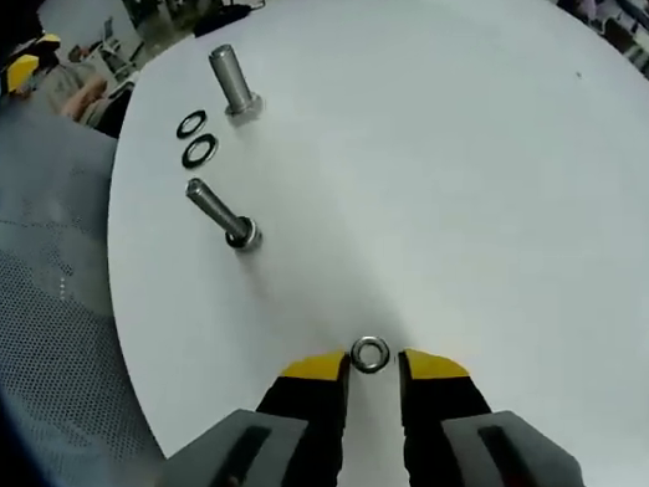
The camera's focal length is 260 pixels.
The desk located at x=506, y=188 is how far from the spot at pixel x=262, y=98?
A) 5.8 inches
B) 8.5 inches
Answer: B
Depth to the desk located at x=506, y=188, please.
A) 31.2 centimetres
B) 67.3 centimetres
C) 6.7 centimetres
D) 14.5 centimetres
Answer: D
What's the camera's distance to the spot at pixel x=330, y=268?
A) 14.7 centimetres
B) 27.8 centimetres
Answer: A
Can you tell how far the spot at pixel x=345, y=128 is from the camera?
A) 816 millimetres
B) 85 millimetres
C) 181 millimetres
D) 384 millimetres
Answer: C
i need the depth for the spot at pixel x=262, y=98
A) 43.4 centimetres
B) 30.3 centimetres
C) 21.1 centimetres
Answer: C
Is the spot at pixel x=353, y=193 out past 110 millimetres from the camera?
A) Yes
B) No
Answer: A
